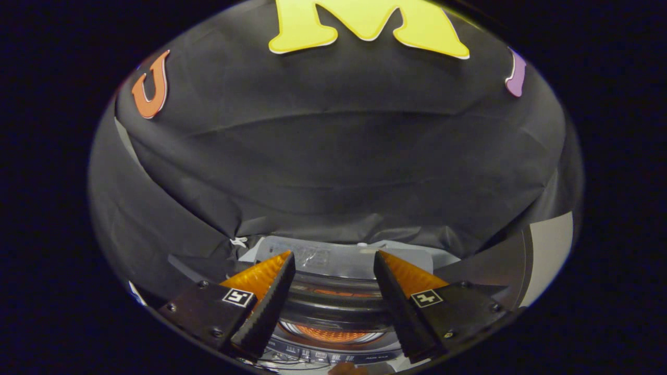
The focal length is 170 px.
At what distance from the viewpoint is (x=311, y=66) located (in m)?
0.189

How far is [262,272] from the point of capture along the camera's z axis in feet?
0.349
